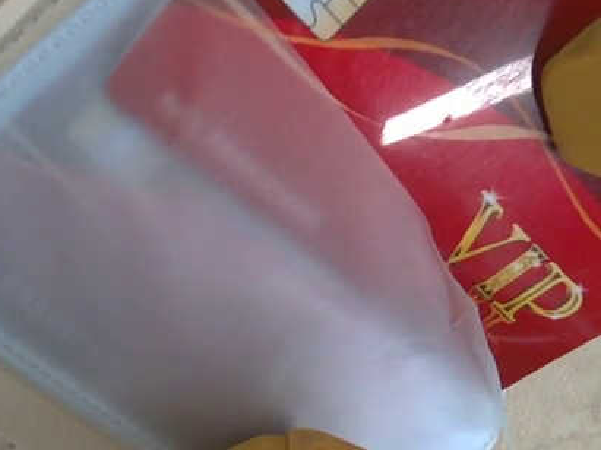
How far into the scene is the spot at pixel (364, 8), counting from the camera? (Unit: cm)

approx. 7 centimetres

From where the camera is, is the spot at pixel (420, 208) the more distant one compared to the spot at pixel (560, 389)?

no

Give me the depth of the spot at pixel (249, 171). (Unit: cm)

approx. 8 centimetres

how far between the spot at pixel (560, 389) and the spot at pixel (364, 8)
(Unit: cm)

approx. 9 centimetres

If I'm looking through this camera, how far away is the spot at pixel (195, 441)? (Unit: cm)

approx. 9 centimetres

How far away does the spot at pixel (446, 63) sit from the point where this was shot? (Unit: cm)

approx. 8 centimetres

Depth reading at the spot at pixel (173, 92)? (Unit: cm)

approx. 8 centimetres

